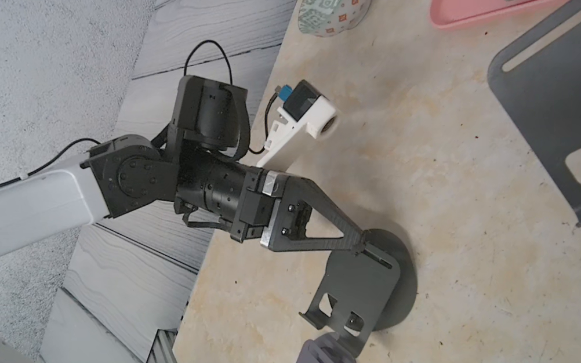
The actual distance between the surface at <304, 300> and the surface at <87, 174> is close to 9.8 inches.
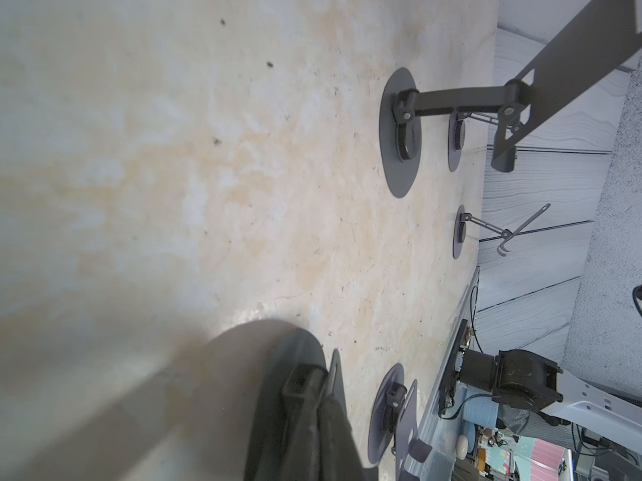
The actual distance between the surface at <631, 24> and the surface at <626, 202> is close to 25.5 inches.
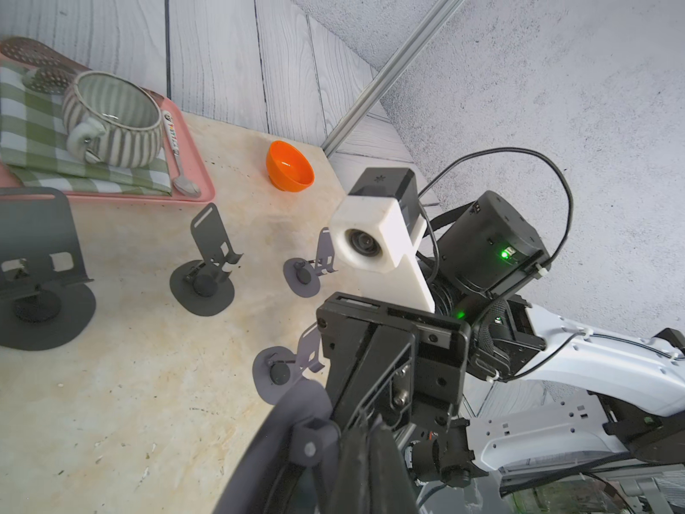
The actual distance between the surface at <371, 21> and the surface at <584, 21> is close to 16.1 inches.
